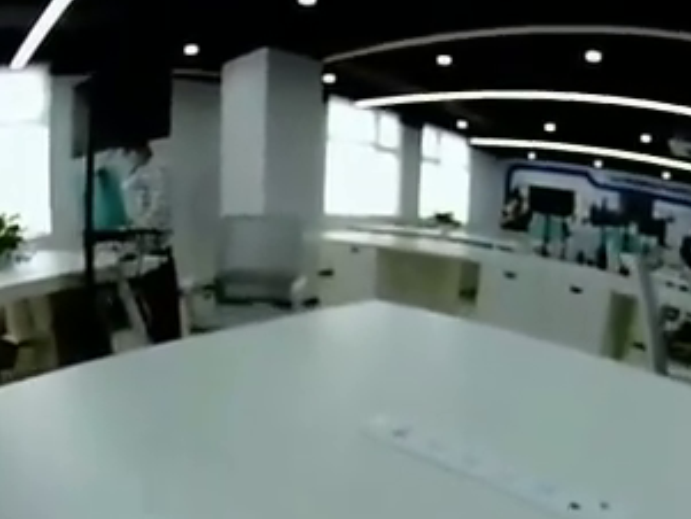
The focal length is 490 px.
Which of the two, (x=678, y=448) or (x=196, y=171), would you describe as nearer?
(x=678, y=448)

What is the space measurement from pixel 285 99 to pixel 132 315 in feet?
7.99

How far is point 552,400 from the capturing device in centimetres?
61.7

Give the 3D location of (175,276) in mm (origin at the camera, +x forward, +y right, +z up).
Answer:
(2588, -933, -66)

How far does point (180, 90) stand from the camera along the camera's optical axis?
173.21 inches

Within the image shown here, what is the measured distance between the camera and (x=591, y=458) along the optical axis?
45.1cm

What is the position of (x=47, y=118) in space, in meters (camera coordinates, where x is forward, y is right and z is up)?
(3.831, -2.679, 1.527)

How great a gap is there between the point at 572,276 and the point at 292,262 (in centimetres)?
148.3

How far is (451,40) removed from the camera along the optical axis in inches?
152.60

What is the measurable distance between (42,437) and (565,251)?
505.5 cm

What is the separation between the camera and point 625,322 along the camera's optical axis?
8.184ft

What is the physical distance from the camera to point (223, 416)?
0.52 metres

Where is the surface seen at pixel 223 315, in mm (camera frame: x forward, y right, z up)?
(2496, -639, -284)

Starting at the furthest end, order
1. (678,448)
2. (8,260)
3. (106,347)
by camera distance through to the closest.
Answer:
1. (8,260)
2. (106,347)
3. (678,448)

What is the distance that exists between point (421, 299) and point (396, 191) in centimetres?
258.9

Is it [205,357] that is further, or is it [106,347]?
[106,347]

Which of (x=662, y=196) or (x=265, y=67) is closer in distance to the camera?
(x=265, y=67)

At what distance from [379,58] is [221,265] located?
9.714 ft

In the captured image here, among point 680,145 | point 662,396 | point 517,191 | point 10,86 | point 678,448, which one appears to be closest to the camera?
point 678,448

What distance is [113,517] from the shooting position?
31.3cm

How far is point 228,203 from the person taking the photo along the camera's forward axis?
4204 mm

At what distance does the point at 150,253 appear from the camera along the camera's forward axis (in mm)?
2347

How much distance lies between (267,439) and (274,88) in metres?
3.76
